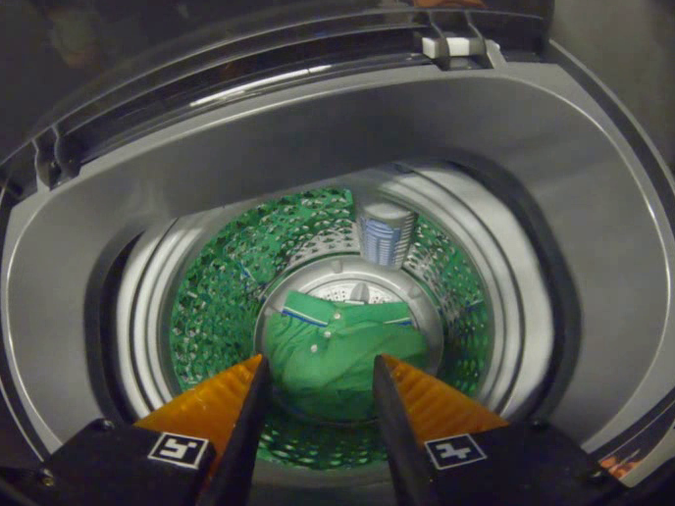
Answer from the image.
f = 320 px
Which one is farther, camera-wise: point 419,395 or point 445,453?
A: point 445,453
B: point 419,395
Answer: B
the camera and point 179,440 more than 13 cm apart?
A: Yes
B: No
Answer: B
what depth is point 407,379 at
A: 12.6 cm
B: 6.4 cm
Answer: A
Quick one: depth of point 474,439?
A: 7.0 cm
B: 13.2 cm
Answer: A
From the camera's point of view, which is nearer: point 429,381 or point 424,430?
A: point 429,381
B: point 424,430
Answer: B
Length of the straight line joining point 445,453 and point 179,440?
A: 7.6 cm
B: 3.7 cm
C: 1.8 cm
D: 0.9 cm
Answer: A
